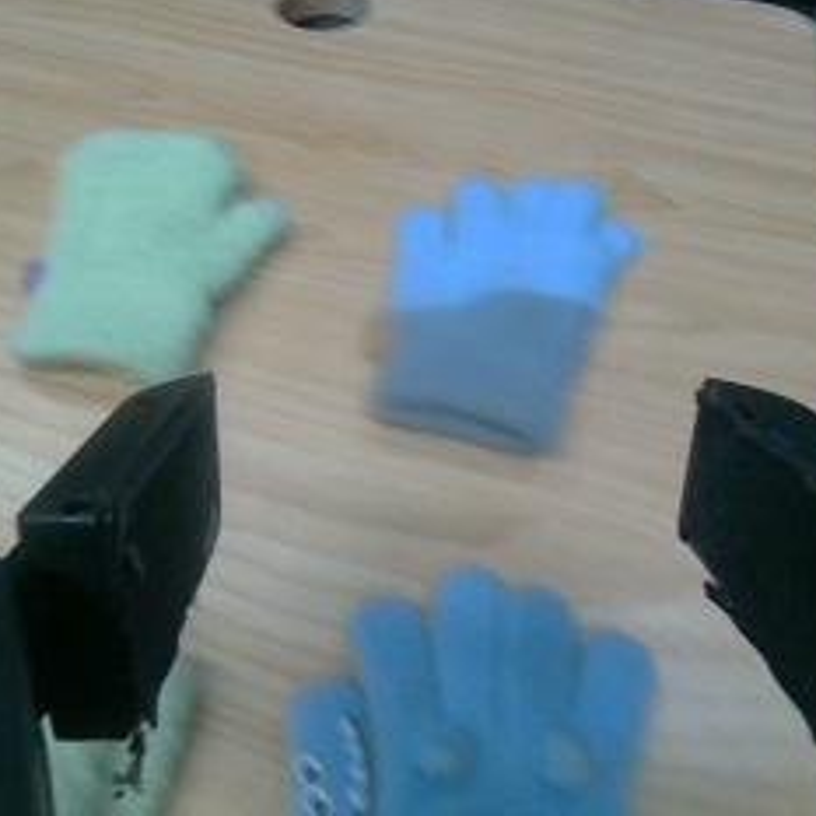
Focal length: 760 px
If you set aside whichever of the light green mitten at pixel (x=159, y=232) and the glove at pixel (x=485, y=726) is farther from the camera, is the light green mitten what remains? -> no
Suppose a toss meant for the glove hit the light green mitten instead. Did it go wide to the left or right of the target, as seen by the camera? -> left
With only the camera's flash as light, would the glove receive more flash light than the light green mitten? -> yes
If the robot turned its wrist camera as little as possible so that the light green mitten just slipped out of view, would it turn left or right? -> right
